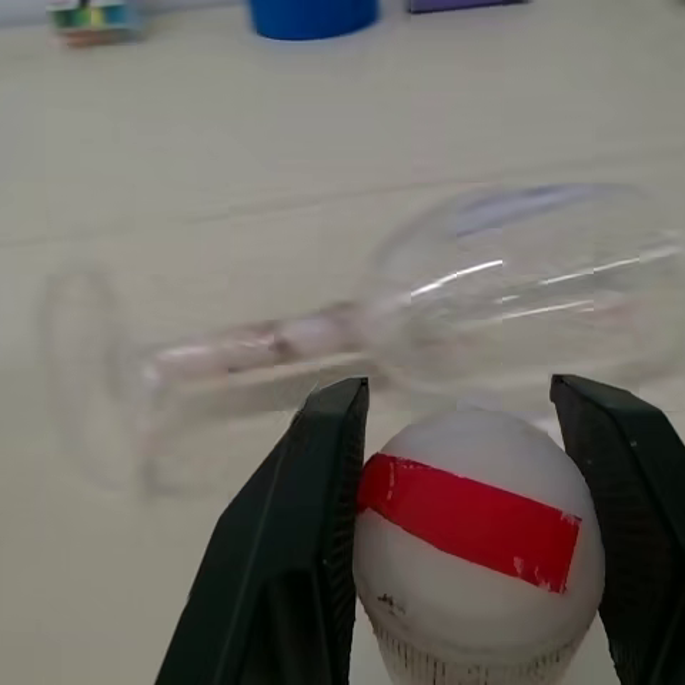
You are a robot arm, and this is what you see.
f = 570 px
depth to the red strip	7 centimetres
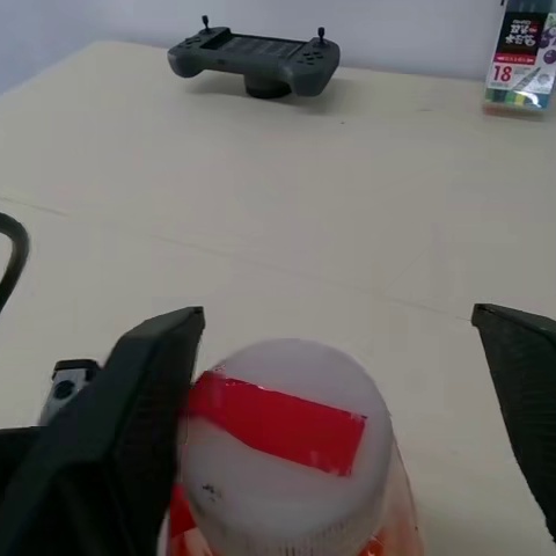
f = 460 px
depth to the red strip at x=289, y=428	8 centimetres
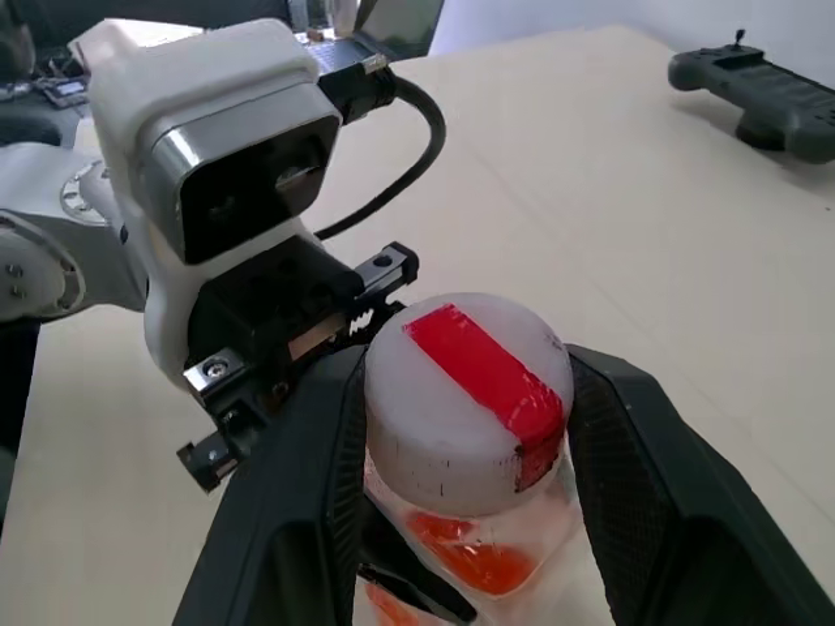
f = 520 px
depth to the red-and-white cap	9 centimetres
